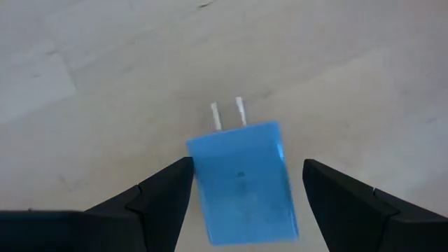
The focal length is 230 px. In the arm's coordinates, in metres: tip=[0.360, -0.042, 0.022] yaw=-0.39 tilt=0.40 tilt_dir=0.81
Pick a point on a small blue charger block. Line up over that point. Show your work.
Small blue charger block: at (241, 186)
Going straight down, the gripper lands at: (247, 167)
Gap right in the picture ≈ -0.003 m
Gap up in the picture ≈ -0.008 m
Picture right, in the arm's axes = (cos(yaw), sin(yaw)) = (cos(-0.39), sin(-0.39)) = (0.925, -0.380)
Picture up, in the arm's axes = (-sin(yaw), cos(yaw)) = (0.380, 0.925)
Move = gap right × picture right + gap up × picture up = -0.003 × (0.925, -0.380) + (-0.008) × (0.380, 0.925) = (-0.006, -0.006) m
Target = tip + move = (0.360, -0.042) + (-0.006, -0.006) = (0.354, -0.048) m
Length of the move = √((-0.006)² + (-0.006)²) = 0.008 m
Already lined up (within 0.02 m)? 0.008 < 0.02, so yes
